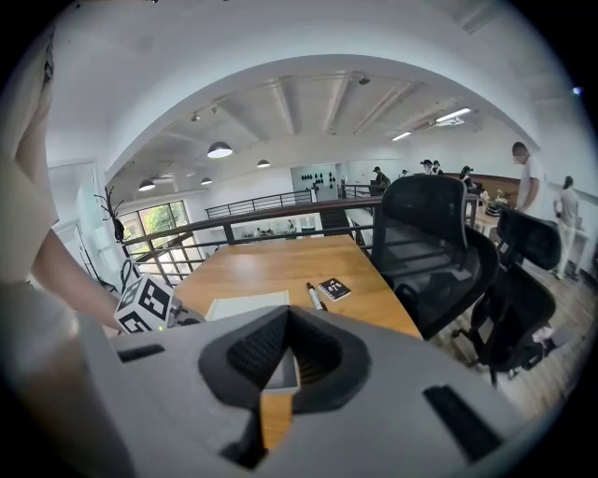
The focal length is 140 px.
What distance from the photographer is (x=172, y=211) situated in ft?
17.161

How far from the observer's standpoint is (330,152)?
558.2cm

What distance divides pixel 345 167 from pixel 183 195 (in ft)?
23.650

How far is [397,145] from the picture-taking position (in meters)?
5.022

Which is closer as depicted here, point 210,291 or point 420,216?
point 420,216

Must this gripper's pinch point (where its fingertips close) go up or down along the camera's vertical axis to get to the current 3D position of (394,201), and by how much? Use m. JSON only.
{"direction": "up", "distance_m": 0.193}

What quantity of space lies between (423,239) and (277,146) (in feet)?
21.525

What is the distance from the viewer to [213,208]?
6.427 m

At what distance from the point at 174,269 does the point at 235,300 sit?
5.489m

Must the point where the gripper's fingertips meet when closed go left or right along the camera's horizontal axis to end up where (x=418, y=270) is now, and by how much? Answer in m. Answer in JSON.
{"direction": "right", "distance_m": 0.436}

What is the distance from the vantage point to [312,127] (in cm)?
492.5

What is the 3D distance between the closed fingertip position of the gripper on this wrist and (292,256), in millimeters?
689

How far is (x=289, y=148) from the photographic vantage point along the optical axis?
553.4 cm

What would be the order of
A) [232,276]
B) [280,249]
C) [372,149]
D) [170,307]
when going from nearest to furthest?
[170,307]
[232,276]
[280,249]
[372,149]

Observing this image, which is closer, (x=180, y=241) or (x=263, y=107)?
(x=263, y=107)

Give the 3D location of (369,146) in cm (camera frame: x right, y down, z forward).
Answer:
(340.3, -412.8, 523.7)

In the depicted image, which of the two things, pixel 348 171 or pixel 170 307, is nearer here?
pixel 170 307

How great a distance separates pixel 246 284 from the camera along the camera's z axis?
1.972 ft

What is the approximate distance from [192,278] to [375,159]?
7.493 meters

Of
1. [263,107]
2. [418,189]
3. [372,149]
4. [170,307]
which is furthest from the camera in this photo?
[372,149]

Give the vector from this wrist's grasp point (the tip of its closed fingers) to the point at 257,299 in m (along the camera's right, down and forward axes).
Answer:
(-0.101, 0.130, 0.287)

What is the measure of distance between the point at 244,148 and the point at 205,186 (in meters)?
2.526

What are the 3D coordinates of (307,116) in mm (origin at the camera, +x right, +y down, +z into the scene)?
(501, -4304, 4065)

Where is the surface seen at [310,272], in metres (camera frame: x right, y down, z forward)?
(0.076, 0.154, 0.620)

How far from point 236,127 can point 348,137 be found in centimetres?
456.5

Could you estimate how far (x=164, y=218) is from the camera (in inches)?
193.35

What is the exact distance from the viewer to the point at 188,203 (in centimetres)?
568.9
